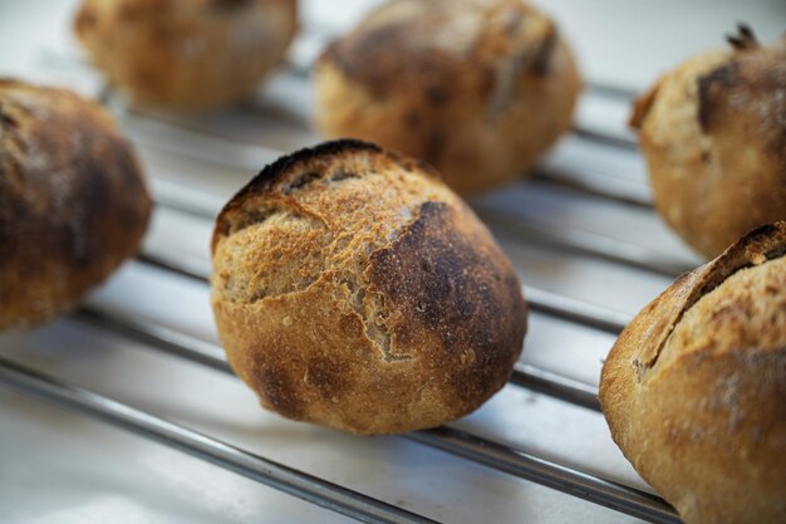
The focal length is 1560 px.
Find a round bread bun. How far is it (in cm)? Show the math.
Position in the image: (362, 292)
Edge pixels: (221, 211), (507, 377)
Size in the image = sqrt((507 - 221)^2 + (377 - 211)^2) = 331 px
True size: about 9.0 cm
Depth = focal length * true size / size in the image = 1560 * 9.0 / 331 = 42.4 cm
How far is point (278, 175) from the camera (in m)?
0.437
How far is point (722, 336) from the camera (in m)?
0.384
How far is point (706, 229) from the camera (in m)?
0.482
